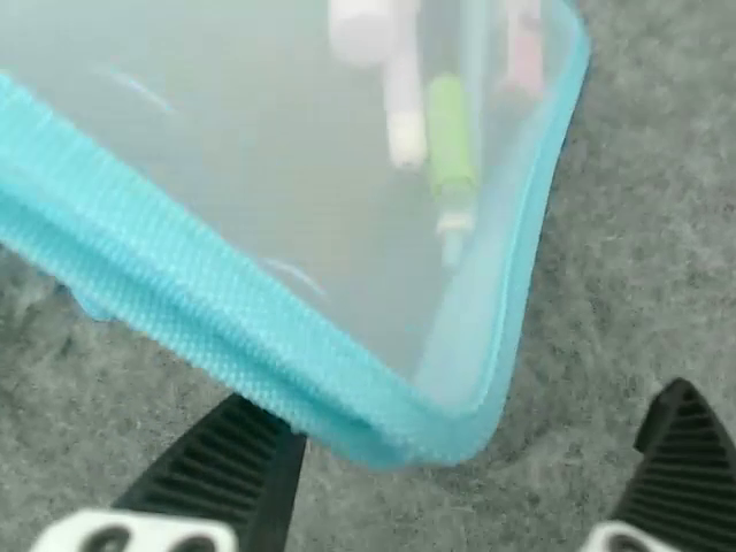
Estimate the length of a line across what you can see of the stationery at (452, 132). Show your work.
Physical size ≈ 1.5 cm
Edges: (428, 134), (470, 131)
Size in pixels = √((470 − 428)² + (134 − 131)²) = 42 px
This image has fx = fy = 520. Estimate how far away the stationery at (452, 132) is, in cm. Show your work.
Distance from the camera = focal length × physical size / size in pixels = 520 × 1.5 / 42 = 18.6 cm
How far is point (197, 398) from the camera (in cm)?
18.5
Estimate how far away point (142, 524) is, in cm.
6.6
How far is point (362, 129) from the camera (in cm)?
17.8
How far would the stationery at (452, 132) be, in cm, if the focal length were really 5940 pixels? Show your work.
Distance from the camera = focal length × physical size / size in pixels = 5940 × 1.5 / 42 = 212.1 cm
